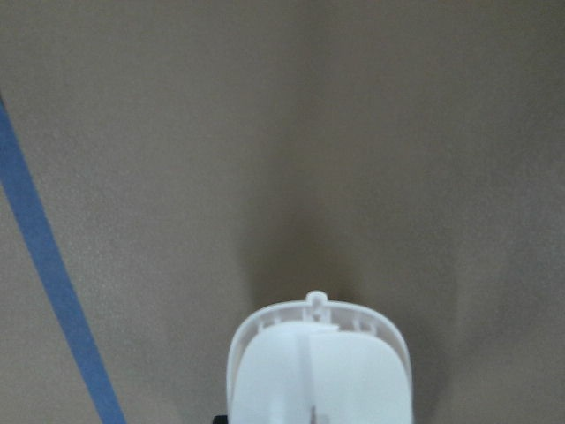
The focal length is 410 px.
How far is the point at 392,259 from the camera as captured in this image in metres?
0.132

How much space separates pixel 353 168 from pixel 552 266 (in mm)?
76

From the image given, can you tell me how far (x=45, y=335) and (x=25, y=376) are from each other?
0.92 inches

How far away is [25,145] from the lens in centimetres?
12.0

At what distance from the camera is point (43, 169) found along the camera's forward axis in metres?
0.123

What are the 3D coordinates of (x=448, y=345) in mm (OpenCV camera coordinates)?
(60, 48, 147)

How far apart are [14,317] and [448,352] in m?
0.156

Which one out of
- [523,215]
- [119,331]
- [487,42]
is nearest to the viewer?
[487,42]

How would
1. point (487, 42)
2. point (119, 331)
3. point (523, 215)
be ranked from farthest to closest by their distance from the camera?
point (119, 331), point (523, 215), point (487, 42)

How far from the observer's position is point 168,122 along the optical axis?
11.5 centimetres

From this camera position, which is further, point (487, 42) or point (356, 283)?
point (356, 283)

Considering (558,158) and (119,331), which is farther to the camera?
(119,331)

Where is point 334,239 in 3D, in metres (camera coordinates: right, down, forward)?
(0.016, 0.008, 0.129)

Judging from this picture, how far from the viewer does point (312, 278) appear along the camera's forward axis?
5.38 inches

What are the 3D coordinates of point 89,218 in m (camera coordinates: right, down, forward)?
(-0.061, 0.002, 0.129)

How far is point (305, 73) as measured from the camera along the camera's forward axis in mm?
109

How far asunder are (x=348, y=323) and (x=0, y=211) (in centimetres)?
11.5

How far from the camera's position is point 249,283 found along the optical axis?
13.8 centimetres

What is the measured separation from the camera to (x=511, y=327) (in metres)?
0.145

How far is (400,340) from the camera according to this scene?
5.61 inches

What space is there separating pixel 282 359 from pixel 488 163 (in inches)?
3.24

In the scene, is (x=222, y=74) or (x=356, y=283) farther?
(x=356, y=283)
